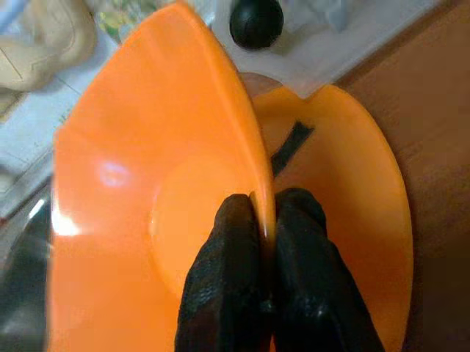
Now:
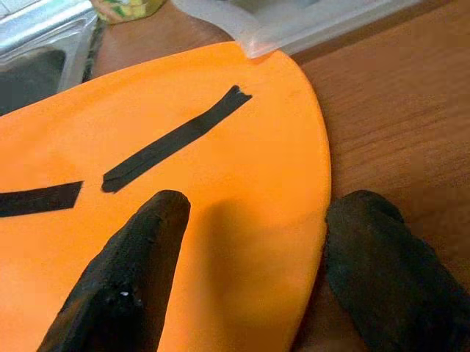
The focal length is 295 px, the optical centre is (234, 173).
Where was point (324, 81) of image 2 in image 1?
[371, 98]
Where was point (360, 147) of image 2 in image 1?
[420, 148]
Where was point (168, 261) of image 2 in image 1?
on the gripper
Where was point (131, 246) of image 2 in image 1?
on the gripper
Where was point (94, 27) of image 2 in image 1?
hidden
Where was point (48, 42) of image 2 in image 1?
hidden
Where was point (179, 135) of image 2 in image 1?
hidden
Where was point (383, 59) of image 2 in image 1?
[420, 65]
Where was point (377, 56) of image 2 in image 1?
[414, 63]
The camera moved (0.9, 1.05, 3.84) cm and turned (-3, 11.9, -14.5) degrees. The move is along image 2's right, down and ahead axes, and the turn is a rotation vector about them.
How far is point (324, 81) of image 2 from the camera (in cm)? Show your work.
Same point in image 1: (371, 98)
Lens distortion: small
Without the rotation = (371, 98) rotated by (3, -11.9, 14.5) degrees = (319, 115)
Disparity in y = 115 - 81 = 34 px
Pixels from centre = 115 - 173 = -58 px
Depth = (focal length · move down - pixels from centre · move ahead) / disparity = (295 · 1.05 - (-58) · 3.84) / 34 = (309.75 - (-222.72)) / 34 = 532.47 / 34 = 15.7 cm
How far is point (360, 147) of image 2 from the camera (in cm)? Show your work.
Same point in image 1: (420, 148)
Lens distortion: small
Without the rotation = (420, 148) rotated by (3, -11.9, 14.5) degrees = (346, 171)
Disparity in y = 171 - 147 = 24 px
Pixels from centre = 171 - 173 = -2 px
Depth = (focal length · move down - pixels from centre · move ahead) / disparity = (295 · 1.05 - (-2) · 3.84) / 24 = (309.75 - (-7.68)) / 24 = 317.43 / 24 = 13.2 cm
